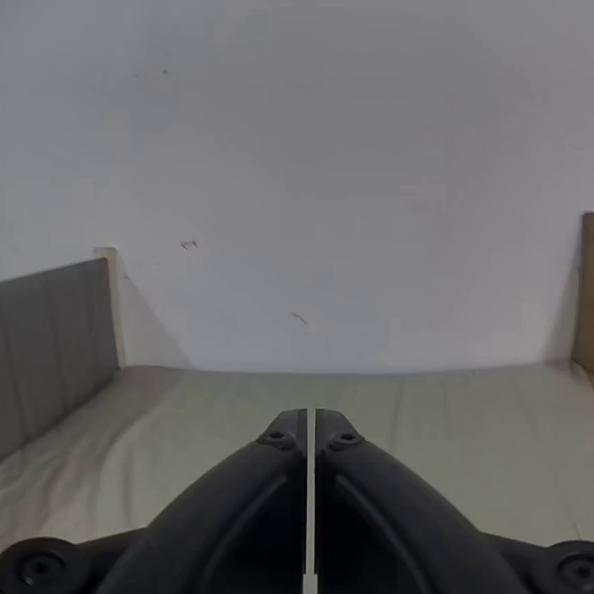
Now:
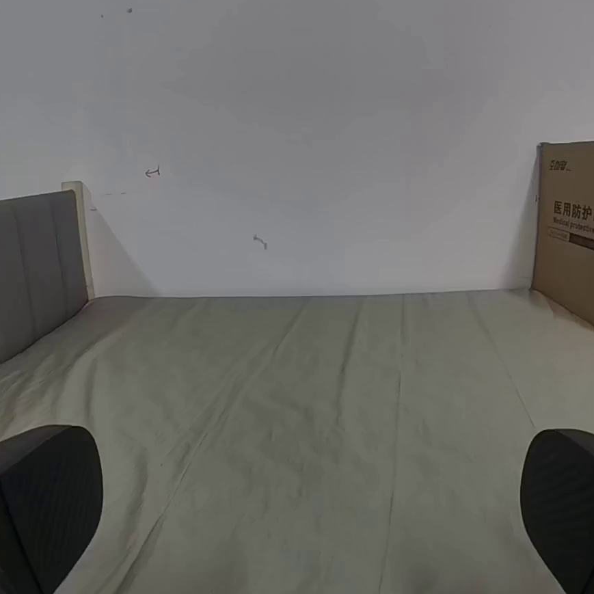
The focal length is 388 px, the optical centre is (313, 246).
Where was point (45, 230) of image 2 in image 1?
[76, 303]
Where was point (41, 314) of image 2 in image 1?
[72, 387]
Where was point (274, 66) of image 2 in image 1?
[314, 136]
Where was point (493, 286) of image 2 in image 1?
[533, 359]
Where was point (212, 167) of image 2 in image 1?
[250, 240]
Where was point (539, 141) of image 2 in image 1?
[583, 210]
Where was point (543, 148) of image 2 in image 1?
[587, 218]
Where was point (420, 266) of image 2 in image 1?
[461, 341]
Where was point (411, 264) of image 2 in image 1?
[452, 340]
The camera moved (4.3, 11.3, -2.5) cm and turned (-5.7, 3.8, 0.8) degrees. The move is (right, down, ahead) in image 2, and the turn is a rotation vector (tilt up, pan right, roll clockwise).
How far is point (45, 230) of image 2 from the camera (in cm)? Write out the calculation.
Match in image 1: (76, 303)
Lens distortion: too large to triangulate
Depth by eye ≈ 90.4 cm
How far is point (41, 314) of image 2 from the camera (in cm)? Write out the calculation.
Match in image 1: (72, 387)
Lens distortion: too large to triangulate
Depth by eye ≈ 85.9 cm
